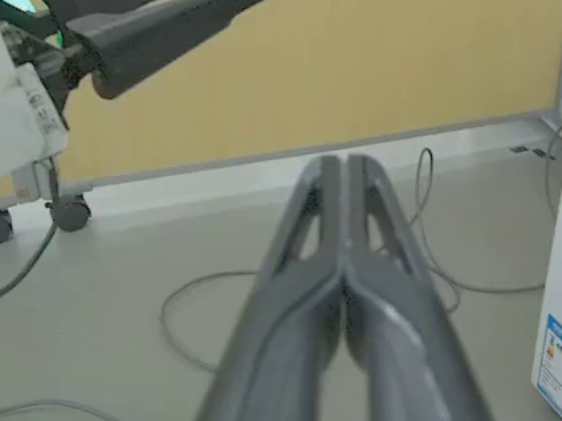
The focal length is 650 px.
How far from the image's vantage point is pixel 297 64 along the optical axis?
112.5cm

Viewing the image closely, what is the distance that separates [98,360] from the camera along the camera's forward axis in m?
0.87

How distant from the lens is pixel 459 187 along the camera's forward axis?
1142 mm

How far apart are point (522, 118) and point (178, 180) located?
0.73 m

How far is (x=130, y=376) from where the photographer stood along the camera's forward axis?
0.84m

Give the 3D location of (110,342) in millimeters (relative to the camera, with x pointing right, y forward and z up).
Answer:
(-224, 903, -172)

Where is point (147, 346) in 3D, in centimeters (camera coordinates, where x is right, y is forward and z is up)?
(-17.2, 88.6, -17.5)

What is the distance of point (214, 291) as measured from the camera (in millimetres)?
969

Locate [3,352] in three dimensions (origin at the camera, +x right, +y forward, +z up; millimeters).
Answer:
(-365, 908, -185)

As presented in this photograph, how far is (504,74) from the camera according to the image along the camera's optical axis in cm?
127.3

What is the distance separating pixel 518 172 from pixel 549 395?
0.54m

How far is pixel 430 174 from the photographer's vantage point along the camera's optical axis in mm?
1188

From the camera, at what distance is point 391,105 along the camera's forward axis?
1232 mm

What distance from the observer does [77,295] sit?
3.258 ft
